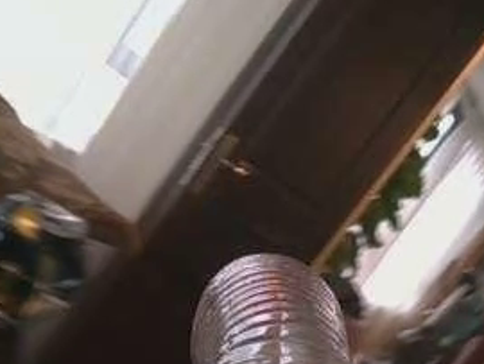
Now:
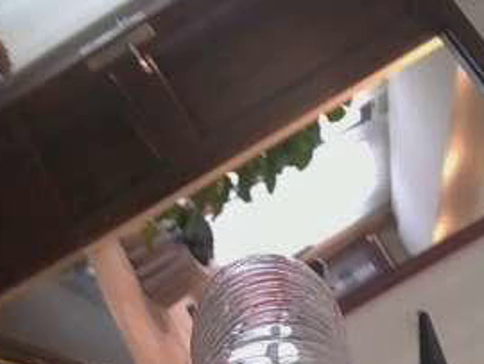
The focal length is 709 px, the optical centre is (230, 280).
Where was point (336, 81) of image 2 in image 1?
[419, 107]
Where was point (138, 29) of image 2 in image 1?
[222, 143]
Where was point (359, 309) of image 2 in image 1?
out of view
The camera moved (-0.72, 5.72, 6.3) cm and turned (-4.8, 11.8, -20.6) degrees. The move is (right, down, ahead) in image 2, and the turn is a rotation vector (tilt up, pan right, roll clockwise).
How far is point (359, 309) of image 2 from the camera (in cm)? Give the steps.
In image 1: out of view, so can't triangulate
Estimated depth ≈ 242.7 cm
